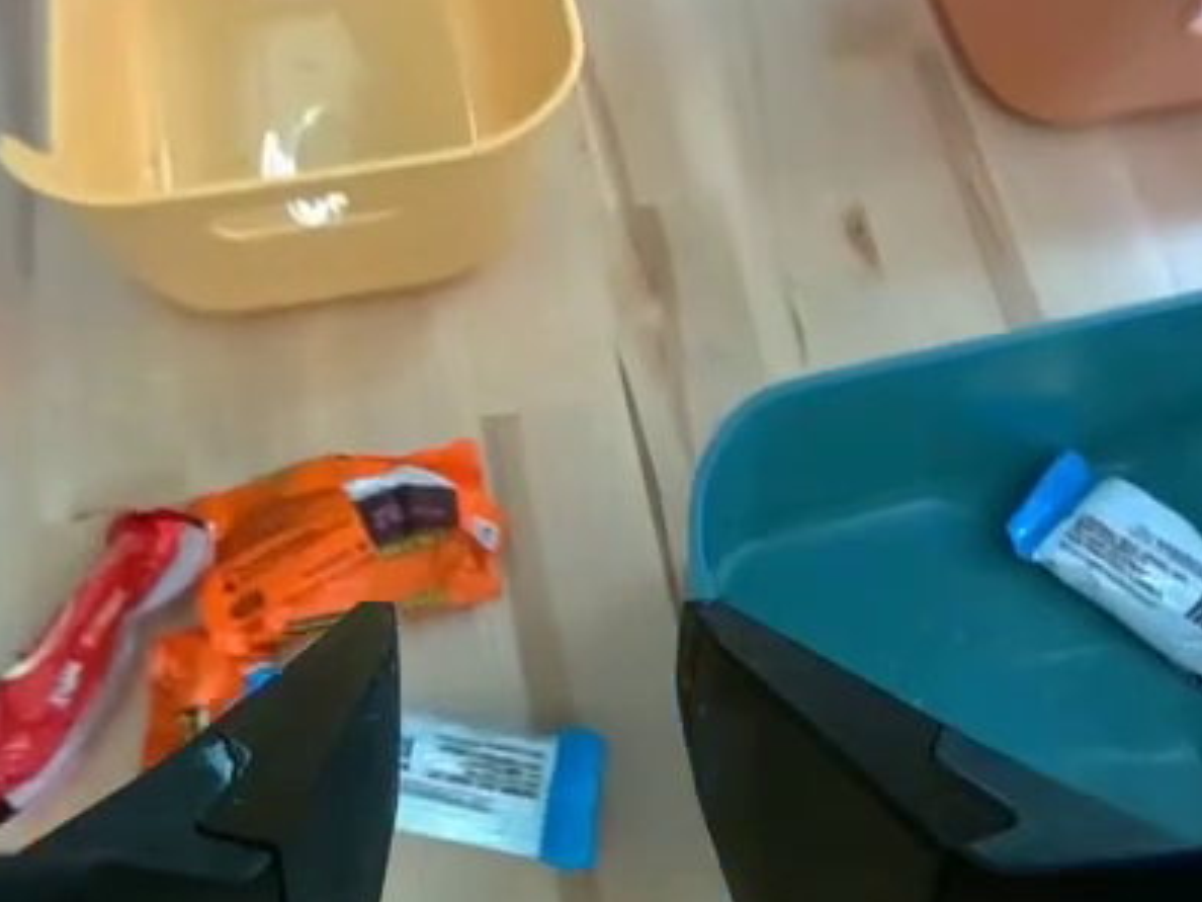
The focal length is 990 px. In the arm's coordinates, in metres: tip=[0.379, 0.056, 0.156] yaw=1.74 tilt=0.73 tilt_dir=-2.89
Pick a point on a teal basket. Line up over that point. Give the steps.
Teal basket: at (933, 493)
Spot straight below the gripper: (556, 772)
Offset right in the image: about 0.106 m
Offset up in the image: about 0.074 m
Image right, in the arm's axes = (cos(yaw), sin(yaw)) = (cos(1.74), sin(1.74)) = (-0.168, 0.986)
Image up, in the arm's axes = (-sin(yaw), cos(yaw)) = (-0.986, -0.168)
Move = offset right * image right + offset up * image up = 0.106 * (-0.168, 0.986) + 0.074 * (-0.986, -0.168) = (-0.091, 0.092) m
Goal = tip + move = (0.379, 0.056) + (-0.091, 0.092) = (0.288, 0.148) m
Distance to move = sqrt((-0.091)^2 + 0.092^2) = 0.129 m
Lined up already (within 0.02 m)? 0.129 >= 0.02, so no
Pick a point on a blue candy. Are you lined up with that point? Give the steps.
Blue candy: at (484, 782)
Spot straight below the gripper: (556, 772)
Offset right in the image: about -0.018 m
Offset up in the image: about -0.002 m
Image right, in the arm's axes = (cos(yaw), sin(yaw)) = (cos(1.74), sin(1.74)) = (-0.168, 0.986)
Image up, in the arm's axes = (-sin(yaw), cos(yaw)) = (-0.986, -0.168)
Move = offset right * image right + offset up * image up = -0.018 * (-0.168, 0.986) + (-0.002) * (-0.986, -0.168) = (0.005, -0.017) m
Goal = tip + move = (0.379, 0.056) + (0.005, -0.017) = (0.384, 0.039) m
Distance to move = sqrt(0.005^2 + (-0.017)^2) = 0.018 m
Lined up (within 0.02 m)? 0.018 < 0.02, so yes
